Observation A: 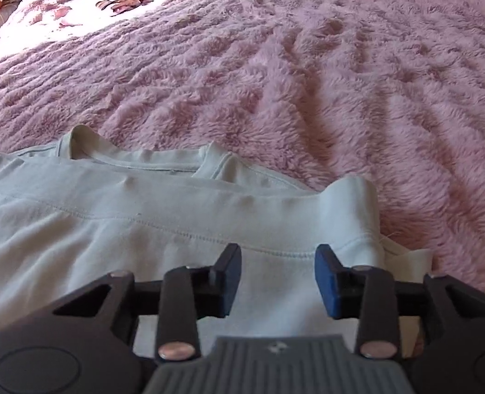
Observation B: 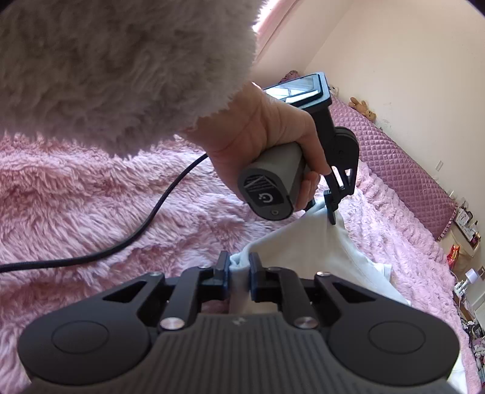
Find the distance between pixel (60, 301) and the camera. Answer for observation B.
Pixel (60, 301) is at a depth of 7.5 centimeters.
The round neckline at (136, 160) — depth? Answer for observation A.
The round neckline at (136, 160) sits 31.0 centimeters from the camera.
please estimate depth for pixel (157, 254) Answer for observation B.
As far as I can tell, pixel (157, 254) is 13.6 centimeters from the camera.
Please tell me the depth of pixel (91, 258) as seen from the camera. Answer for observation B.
As far as I can tell, pixel (91, 258) is 10.3 centimeters from the camera.
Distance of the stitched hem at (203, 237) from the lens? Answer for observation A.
The picture puts the stitched hem at (203, 237) at a depth of 22.6 centimeters.
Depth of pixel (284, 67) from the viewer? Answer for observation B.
As far as I can tell, pixel (284, 67) is 182.2 centimeters from the camera.
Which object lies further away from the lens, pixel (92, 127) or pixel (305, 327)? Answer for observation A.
In terms of distance to the camera, between pixel (92, 127) and pixel (305, 327) the larger belongs to pixel (92, 127).
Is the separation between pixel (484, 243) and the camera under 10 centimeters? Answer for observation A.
no
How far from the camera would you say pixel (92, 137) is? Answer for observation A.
The camera is separated from pixel (92, 137) by 34.2 centimeters.
